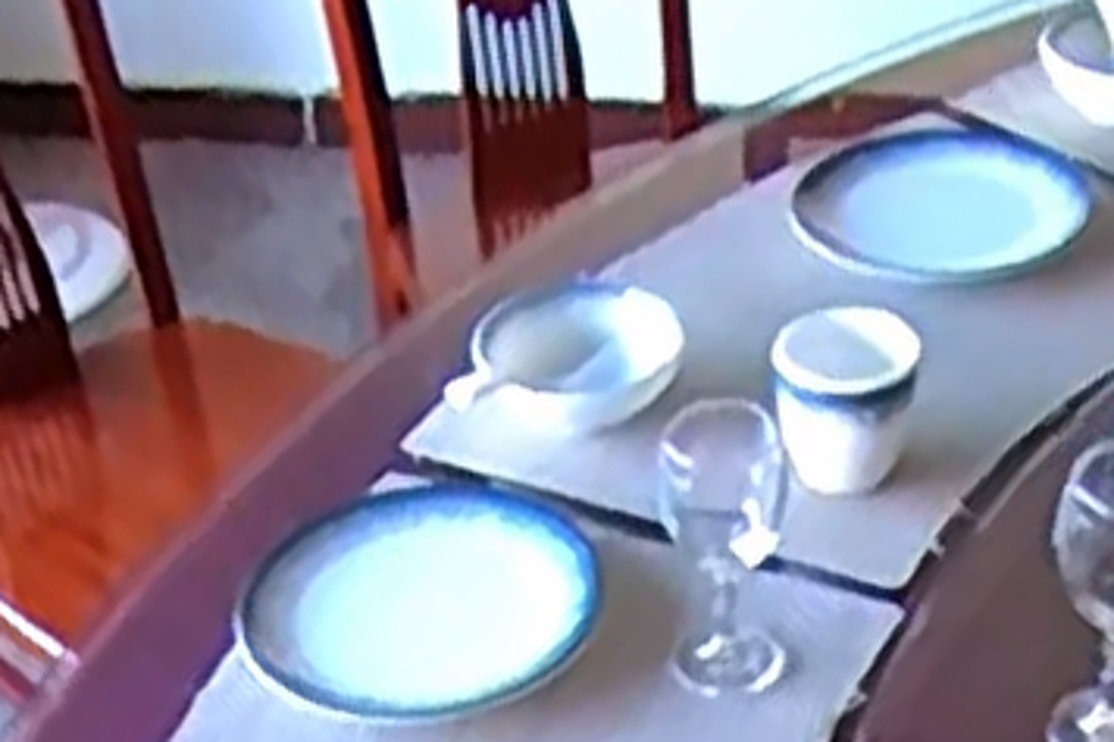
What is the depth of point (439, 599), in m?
1.048
